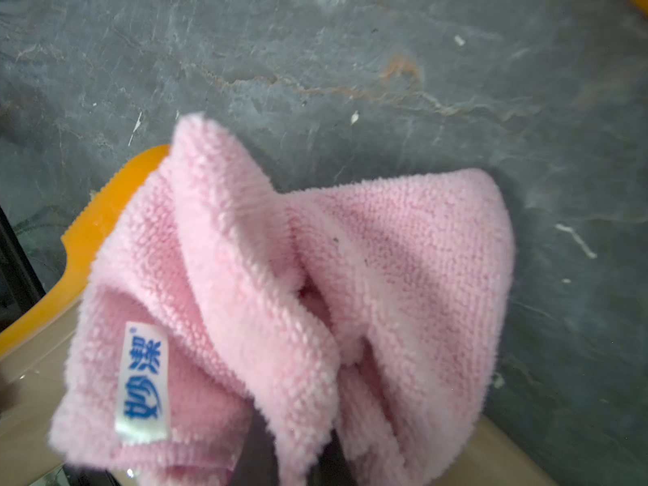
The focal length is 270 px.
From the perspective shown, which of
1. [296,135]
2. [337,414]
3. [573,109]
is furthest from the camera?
[296,135]

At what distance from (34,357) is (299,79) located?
0.589ft

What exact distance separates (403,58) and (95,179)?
23.4cm

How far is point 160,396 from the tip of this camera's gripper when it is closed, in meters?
0.047

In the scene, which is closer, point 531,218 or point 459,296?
point 459,296

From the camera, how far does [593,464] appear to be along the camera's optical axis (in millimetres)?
108

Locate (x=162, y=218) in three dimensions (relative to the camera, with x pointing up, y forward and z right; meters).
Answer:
(0.006, 0.070, -0.045)

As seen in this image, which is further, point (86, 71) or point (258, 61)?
point (86, 71)

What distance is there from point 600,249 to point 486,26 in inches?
3.79

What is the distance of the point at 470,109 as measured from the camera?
0.127 meters

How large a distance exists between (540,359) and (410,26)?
0.146 metres

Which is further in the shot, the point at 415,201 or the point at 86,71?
the point at 86,71

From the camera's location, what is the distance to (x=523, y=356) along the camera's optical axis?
0.115 meters

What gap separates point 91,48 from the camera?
0.212m

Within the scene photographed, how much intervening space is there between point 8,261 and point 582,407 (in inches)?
16.12

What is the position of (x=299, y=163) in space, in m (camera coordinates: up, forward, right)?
(0.041, 0.148, -0.014)

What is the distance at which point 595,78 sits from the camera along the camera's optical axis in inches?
4.57

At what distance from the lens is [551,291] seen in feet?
0.376

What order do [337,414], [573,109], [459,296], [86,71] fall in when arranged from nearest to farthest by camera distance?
[337,414] → [459,296] → [573,109] → [86,71]

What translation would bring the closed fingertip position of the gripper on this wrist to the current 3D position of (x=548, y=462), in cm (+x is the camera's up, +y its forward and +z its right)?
(-2.4, 1.6, 8.8)

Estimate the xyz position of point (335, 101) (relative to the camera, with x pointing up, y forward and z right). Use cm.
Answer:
(7.0, 14.5, 0.5)

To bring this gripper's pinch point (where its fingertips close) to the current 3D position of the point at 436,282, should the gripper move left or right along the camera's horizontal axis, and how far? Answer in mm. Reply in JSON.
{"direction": "right", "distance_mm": 43}

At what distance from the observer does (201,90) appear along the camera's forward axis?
0.564 ft

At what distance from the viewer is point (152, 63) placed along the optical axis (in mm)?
188

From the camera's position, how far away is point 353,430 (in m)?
0.070

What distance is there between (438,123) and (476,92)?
1.8 cm

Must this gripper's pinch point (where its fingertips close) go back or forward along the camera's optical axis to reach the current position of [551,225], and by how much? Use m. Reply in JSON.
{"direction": "forward", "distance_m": 0.022}
